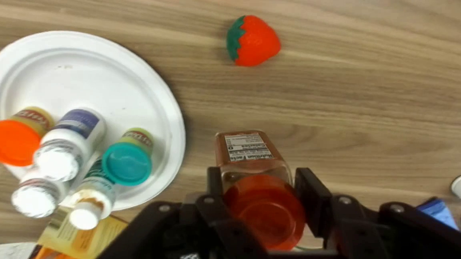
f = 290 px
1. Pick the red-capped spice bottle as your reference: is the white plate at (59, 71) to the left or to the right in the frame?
Left.
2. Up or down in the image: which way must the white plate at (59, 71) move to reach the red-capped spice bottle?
Down.
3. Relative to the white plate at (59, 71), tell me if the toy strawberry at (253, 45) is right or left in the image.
Right.
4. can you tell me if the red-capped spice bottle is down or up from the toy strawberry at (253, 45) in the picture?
Down.
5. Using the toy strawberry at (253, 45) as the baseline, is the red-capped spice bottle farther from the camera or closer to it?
Closer.
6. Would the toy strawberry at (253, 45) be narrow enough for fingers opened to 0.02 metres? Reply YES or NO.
NO.
